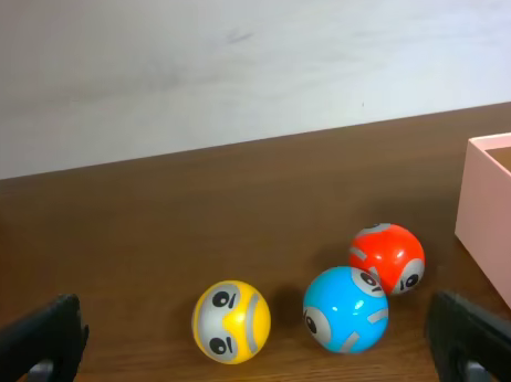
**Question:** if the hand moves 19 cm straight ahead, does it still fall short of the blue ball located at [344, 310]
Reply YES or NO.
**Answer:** NO

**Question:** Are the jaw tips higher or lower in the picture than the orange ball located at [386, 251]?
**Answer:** lower

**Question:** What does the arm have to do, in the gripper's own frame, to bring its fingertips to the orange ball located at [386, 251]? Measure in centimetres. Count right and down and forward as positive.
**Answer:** [9.8, 9.4, 15.2]

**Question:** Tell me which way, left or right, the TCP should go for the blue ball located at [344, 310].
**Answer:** right

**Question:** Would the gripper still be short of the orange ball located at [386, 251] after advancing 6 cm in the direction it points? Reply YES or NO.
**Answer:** YES

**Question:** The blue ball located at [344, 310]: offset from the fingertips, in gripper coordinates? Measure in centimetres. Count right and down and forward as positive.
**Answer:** [5.6, 10.4, 10.2]

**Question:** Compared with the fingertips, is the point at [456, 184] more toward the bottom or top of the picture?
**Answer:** top

